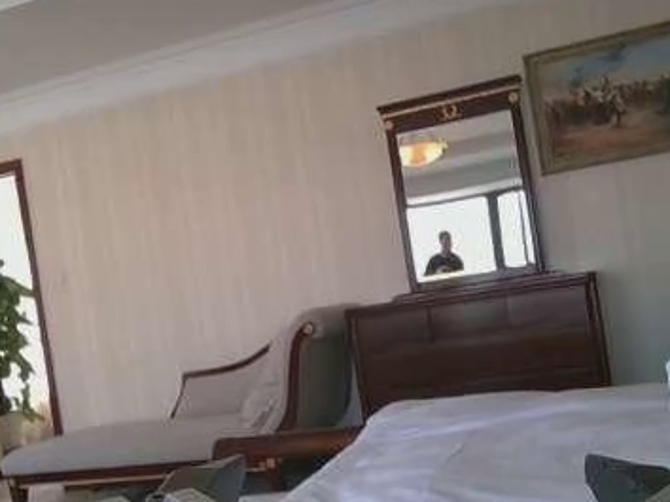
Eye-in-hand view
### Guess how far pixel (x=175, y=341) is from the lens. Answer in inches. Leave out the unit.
170.9

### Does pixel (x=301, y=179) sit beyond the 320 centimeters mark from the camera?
yes

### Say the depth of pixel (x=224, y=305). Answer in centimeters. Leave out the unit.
424.4

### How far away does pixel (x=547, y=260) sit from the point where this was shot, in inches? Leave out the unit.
144.2

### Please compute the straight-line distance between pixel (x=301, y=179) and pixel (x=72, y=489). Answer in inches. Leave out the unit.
92.1

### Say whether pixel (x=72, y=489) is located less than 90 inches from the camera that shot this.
no

